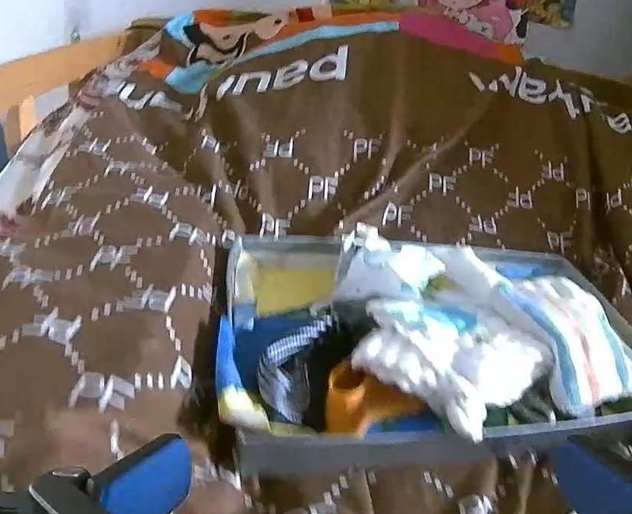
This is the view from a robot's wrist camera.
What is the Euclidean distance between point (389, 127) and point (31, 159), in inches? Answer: Approx. 17.2 inches.
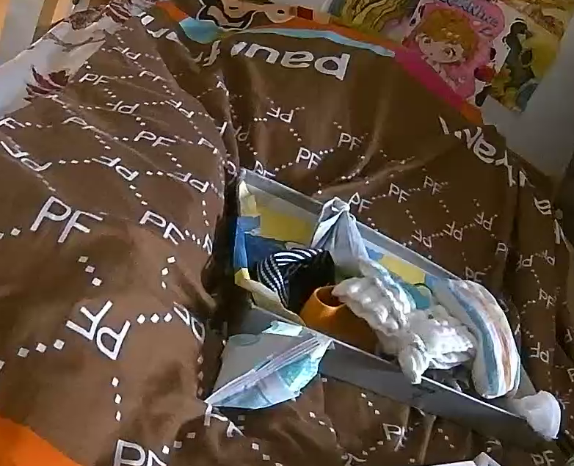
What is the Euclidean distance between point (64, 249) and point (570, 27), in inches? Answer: Approx. 54.4 inches.
